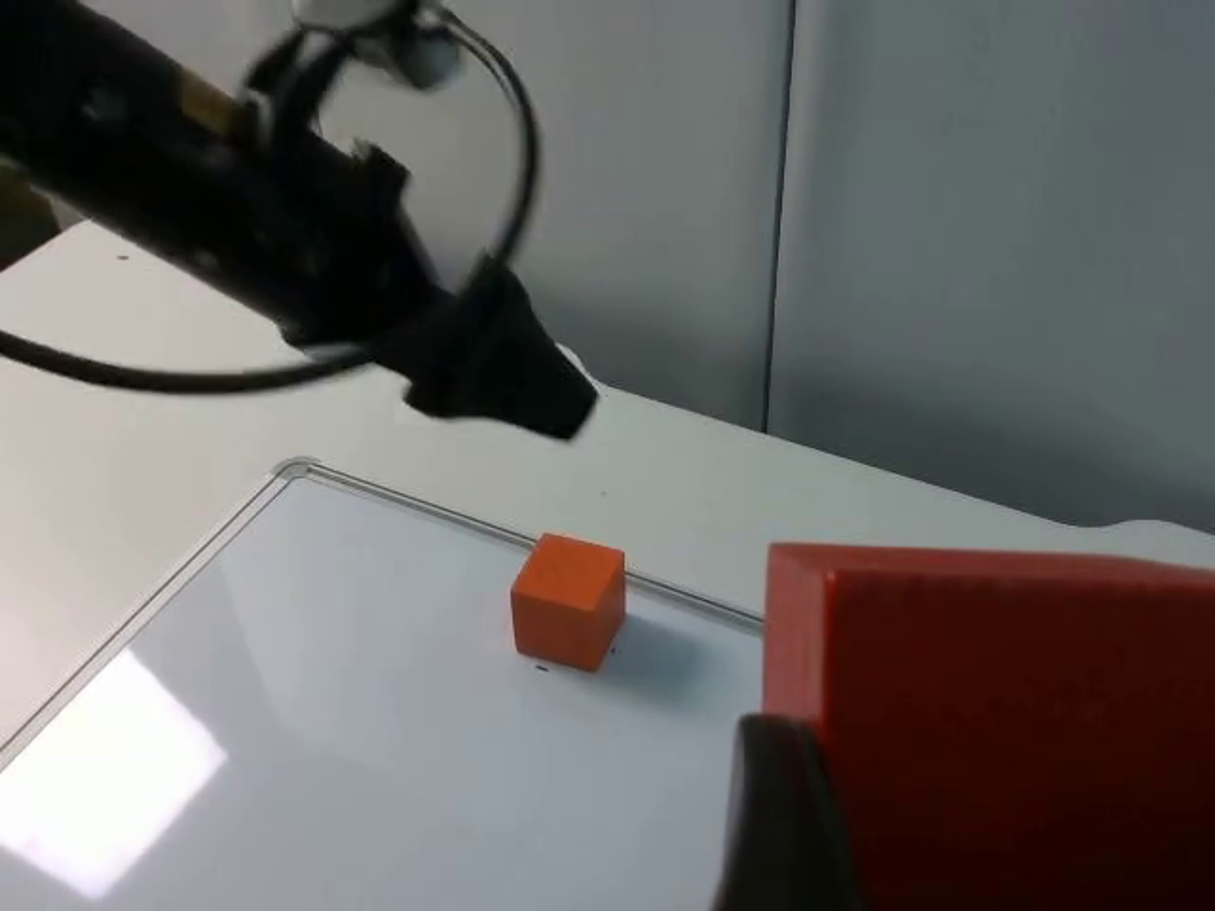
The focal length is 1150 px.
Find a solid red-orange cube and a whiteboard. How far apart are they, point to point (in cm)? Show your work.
Solid red-orange cube: at (566, 593), depth ~ 61.1 cm
Whiteboard: at (317, 729), depth ~ 61.8 cm
Difference in the image plane ~ 15.1 cm
Depth difference = 61.8 - 61.1 = 0.7 cm
Distance = sqrt(difference in the image plane**2 + depth difference**2) = sqrt(15.1**2 + 0.7**2) = 15.1 cm
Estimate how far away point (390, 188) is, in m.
0.388
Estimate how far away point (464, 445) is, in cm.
78.9
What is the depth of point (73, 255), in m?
0.985
